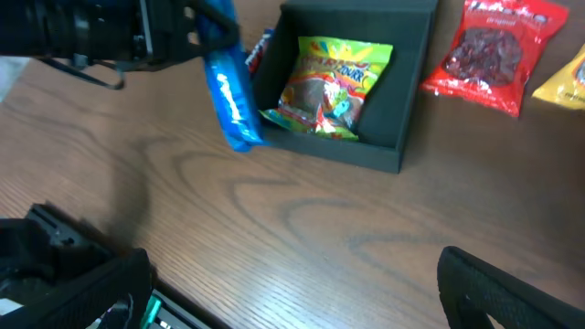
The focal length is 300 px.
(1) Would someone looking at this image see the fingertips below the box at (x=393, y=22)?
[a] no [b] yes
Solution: [b] yes
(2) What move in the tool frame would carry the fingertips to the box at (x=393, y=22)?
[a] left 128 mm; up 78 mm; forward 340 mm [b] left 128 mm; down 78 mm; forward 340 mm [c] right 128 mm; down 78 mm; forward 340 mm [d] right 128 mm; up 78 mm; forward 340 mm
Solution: [d] right 128 mm; up 78 mm; forward 340 mm
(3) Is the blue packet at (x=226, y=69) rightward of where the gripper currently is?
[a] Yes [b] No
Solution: [b] No
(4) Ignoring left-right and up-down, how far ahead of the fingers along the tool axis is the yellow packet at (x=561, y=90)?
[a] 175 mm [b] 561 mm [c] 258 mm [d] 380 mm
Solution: [c] 258 mm
